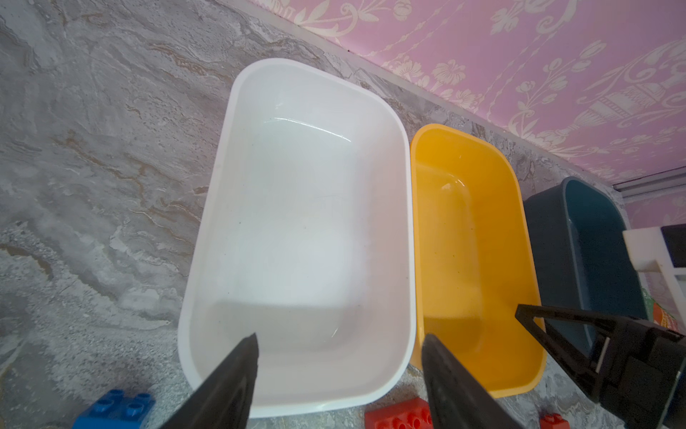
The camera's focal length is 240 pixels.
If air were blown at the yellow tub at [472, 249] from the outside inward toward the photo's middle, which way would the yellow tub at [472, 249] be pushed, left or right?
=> left
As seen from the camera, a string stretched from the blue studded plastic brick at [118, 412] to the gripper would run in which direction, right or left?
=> right
